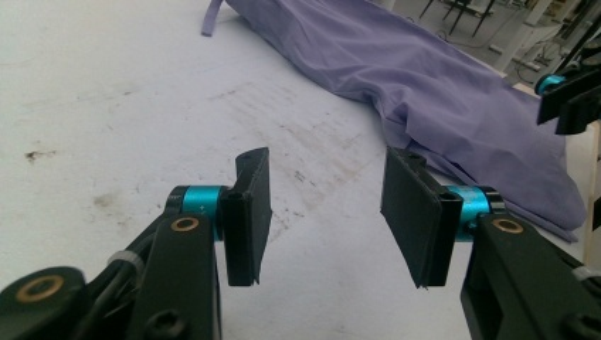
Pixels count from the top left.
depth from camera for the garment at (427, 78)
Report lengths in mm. 301 millimeters
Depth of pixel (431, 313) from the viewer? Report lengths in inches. 5.8 inches
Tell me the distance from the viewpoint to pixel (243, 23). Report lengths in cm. 36.5 centimeters
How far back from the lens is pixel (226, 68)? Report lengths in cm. 27.6 centimeters
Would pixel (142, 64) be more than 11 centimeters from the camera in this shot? yes
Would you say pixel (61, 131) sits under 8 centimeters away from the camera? no
